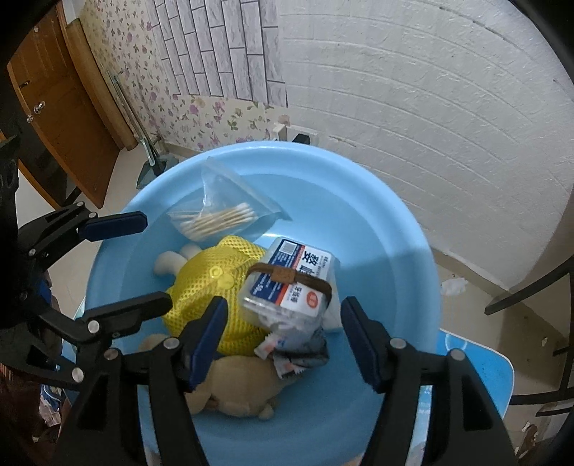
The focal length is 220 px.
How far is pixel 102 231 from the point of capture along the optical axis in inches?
4.95

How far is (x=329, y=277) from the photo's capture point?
0.161m

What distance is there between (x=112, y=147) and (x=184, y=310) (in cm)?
209.0

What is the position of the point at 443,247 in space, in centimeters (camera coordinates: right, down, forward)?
(60.4, 1.8, 68.1)

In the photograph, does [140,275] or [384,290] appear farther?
[140,275]

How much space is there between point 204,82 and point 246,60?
0.261m

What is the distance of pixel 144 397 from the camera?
0.098 m

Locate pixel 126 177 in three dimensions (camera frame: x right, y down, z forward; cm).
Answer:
(-115.7, -47.1, 125.8)

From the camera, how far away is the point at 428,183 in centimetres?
54.1

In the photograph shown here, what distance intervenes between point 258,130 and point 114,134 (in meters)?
1.605

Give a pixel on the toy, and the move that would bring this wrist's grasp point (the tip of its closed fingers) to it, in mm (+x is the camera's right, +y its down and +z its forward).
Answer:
(212, 287), offset (-53, -4, 21)

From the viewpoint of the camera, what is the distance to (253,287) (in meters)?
0.136

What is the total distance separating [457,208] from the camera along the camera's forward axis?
0.527m

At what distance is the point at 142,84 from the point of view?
819 millimetres

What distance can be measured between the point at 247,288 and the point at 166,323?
3.00 inches

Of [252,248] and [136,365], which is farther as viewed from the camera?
[252,248]

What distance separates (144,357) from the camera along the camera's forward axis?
6.6cm
